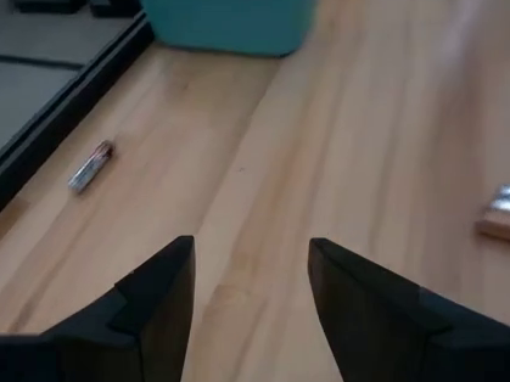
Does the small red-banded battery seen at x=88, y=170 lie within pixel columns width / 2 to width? no
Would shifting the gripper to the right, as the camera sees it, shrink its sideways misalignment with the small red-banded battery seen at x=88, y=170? no
